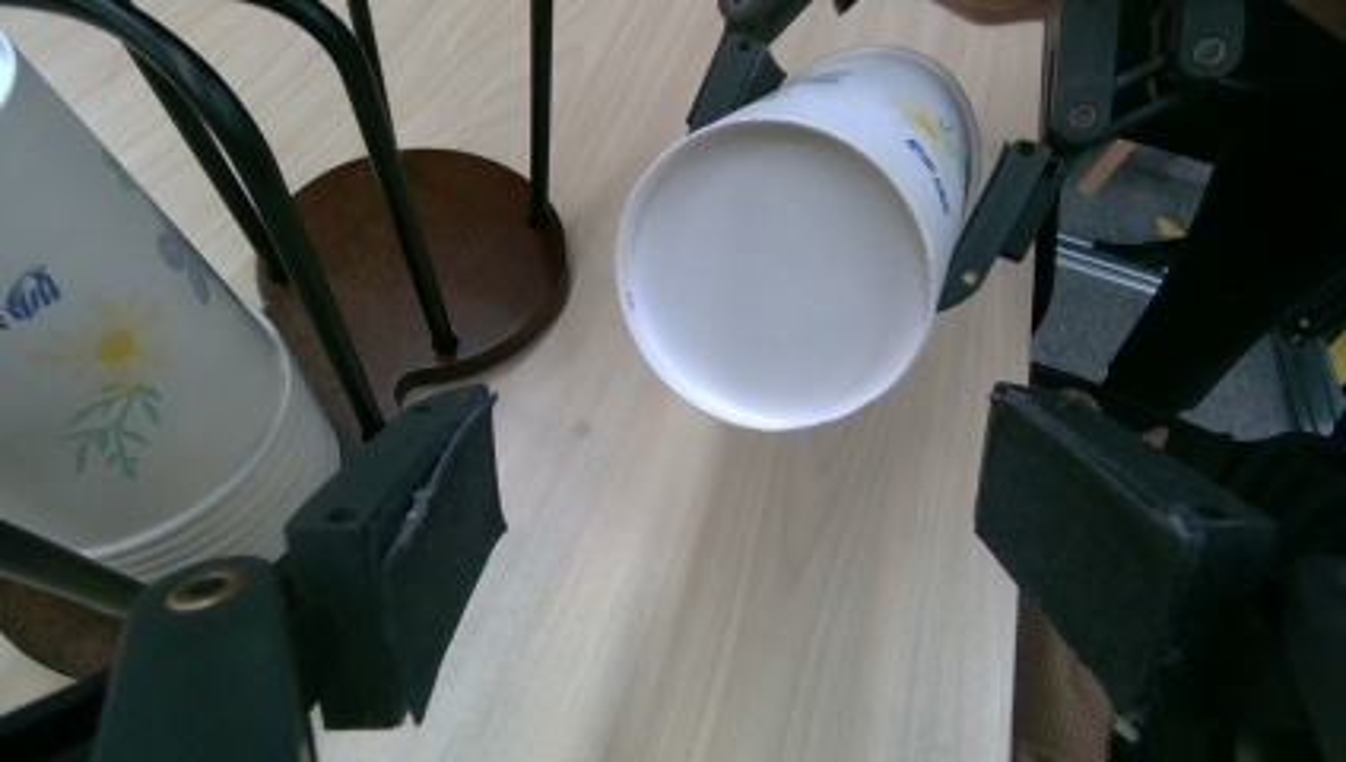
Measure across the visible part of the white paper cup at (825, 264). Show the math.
True span ≈ 4.8 cm
Edges: (739, 111), (892, 382)
Apparent span = √((892 − 739)² + (382 − 111)²) = 311 px
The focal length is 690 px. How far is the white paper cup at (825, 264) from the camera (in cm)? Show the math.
Distance from the camera = focal length × true span / apparent span = 690 × 4.8 / 311 = 10.6 cm
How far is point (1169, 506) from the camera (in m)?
0.064
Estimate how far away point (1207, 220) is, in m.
0.386
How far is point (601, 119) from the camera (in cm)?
31.9
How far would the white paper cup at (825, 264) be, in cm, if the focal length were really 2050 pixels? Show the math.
Distance from the camera = focal length × true span / apparent span = 2050 × 4.8 / 311 = 31.6 cm
